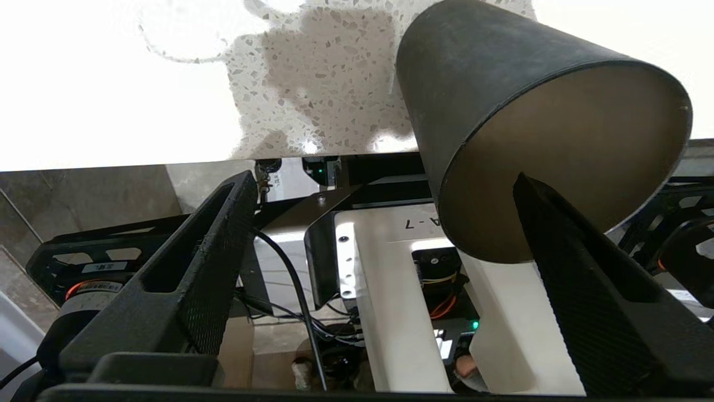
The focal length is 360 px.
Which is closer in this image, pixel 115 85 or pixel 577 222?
pixel 577 222

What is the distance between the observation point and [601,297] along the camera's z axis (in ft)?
0.26

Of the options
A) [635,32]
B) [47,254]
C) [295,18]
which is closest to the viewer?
[295,18]

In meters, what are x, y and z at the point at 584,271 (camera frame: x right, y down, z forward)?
(0.053, 0.015, 0.085)

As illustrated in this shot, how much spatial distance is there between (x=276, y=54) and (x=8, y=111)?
145 millimetres

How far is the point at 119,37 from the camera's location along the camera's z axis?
175 millimetres

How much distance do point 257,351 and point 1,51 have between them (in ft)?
6.85

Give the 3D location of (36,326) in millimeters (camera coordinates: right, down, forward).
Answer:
(-620, 229, 688)

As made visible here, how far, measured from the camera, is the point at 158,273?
0.262ft

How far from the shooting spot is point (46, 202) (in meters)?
0.74

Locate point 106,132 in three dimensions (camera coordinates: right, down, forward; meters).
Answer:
(-0.145, -0.043, 0.205)

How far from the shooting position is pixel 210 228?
9.2 cm

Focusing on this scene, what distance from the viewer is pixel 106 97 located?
19.2cm

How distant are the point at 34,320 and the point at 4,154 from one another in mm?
688

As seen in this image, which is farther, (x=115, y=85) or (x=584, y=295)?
(x=115, y=85)

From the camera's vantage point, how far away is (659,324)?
0.230 ft

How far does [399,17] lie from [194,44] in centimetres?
10.7

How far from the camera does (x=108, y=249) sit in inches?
14.36

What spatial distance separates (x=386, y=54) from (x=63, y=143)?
0.630 ft

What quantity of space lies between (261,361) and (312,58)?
6.873ft

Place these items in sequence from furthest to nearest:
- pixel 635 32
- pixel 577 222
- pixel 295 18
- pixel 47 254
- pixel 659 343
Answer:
pixel 47 254 → pixel 635 32 → pixel 295 18 → pixel 577 222 → pixel 659 343

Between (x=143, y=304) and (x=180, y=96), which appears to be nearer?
(x=143, y=304)

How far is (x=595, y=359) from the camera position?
82mm
